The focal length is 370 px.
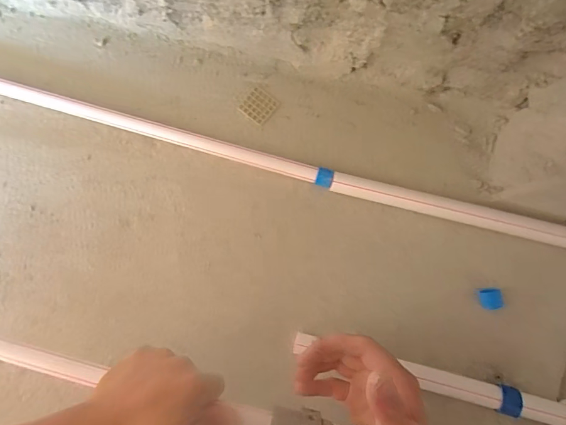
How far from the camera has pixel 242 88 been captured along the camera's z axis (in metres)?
0.489

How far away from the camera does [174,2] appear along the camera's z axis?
1.414 feet

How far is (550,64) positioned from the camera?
38.2cm

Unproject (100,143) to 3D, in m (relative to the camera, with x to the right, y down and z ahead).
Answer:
(-0.248, -0.093, 0.483)

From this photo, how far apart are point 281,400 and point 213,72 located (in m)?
0.423

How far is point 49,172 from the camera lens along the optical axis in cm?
47.9

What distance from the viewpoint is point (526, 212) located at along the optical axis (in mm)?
460

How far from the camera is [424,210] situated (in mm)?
475

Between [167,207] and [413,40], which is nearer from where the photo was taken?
[413,40]

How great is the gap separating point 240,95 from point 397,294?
327mm

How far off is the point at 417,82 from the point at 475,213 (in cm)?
17.8

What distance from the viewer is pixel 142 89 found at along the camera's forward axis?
19.36 inches

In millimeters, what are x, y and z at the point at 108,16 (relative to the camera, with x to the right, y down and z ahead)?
(-240, -269, 490)

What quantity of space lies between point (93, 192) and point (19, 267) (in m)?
0.136

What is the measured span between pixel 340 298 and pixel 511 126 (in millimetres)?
291

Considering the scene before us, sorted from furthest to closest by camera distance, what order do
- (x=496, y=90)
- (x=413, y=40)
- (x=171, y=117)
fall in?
(x=171, y=117), (x=496, y=90), (x=413, y=40)

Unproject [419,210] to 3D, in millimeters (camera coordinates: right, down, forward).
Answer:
(171, -3, 474)

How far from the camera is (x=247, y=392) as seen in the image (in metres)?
0.434

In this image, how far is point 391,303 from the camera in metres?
0.470

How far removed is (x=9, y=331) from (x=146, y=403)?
0.958ft

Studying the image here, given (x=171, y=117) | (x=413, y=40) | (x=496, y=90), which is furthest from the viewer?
(x=171, y=117)

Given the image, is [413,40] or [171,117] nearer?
[413,40]

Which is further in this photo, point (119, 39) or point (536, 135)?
point (119, 39)
